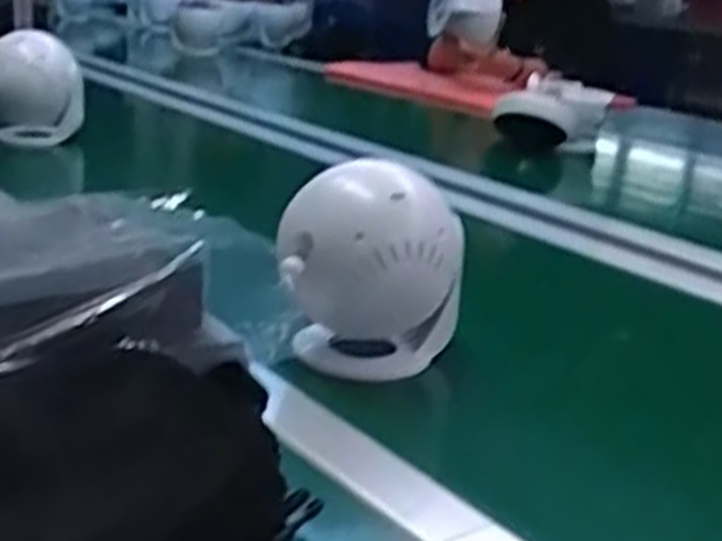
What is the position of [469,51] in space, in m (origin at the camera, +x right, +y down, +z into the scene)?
(0.179, -0.359, 1.686)

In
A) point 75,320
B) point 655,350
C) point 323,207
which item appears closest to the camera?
point 75,320

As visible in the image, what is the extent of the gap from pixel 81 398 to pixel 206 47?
1702 millimetres

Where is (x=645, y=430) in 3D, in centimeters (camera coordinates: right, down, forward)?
(24.7, 13.9, 89.0)

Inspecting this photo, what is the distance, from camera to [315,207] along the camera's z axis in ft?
2.057

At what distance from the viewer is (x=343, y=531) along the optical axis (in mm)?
498

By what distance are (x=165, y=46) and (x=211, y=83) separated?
19.5 centimetres

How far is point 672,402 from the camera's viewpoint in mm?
886

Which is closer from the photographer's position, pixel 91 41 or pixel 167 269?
pixel 167 269

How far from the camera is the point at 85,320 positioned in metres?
0.494

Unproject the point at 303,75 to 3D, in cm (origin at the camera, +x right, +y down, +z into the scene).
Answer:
(-12.9, -43.7, 230.1)

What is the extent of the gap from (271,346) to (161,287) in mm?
73

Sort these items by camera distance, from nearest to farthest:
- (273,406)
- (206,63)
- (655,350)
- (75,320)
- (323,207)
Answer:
(75,320) < (273,406) < (323,207) < (655,350) < (206,63)

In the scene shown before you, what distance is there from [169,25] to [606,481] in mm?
1579

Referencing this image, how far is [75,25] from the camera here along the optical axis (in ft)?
7.945

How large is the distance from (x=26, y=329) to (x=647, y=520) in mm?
608

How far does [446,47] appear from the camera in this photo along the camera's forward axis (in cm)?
177.2

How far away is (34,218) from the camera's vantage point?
1.885 feet

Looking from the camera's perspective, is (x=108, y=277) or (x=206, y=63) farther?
(x=206, y=63)

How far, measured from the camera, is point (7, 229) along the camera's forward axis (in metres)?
0.570

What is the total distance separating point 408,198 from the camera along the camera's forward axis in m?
0.617

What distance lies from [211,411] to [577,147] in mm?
949

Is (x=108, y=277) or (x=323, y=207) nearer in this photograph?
(x=108, y=277)
